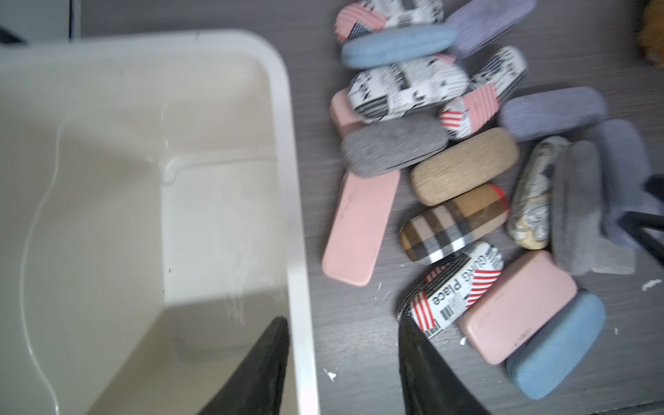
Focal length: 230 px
[request] Along the approach direction, how far is the light blue fabric case seen at (543, 362) past the fingertips? Answer in millimeters.
[reply] 118
[request] Which one's nearer to the gripper jaws — the pale pink rectangular case seen at (533, 288) or the plaid case seen at (457, 222)?
[reply] plaid case
[request] How far sideways must you move the gripper to be aligned with the light blue fabric case seen at (543, 362)? Answer in millimeters. Positive means right.
[reply] 268
